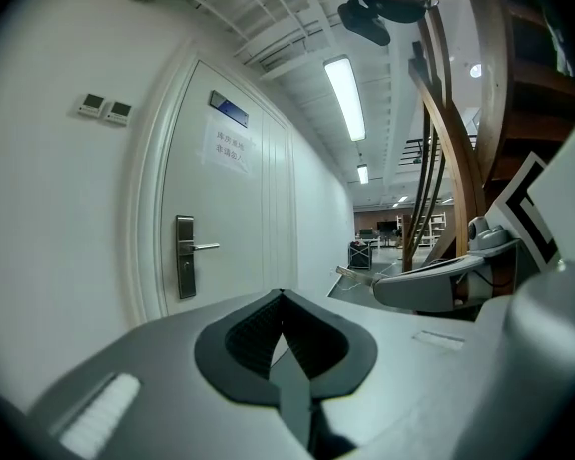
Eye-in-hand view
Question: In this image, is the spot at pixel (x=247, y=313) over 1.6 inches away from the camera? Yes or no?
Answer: yes

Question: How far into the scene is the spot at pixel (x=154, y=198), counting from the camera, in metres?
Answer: 0.404

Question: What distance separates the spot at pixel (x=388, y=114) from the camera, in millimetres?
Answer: 1406

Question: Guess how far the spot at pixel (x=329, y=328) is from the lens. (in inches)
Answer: 2.6

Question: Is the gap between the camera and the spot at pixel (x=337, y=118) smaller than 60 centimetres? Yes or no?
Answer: no

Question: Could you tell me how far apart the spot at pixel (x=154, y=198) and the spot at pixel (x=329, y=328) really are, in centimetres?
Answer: 60.1

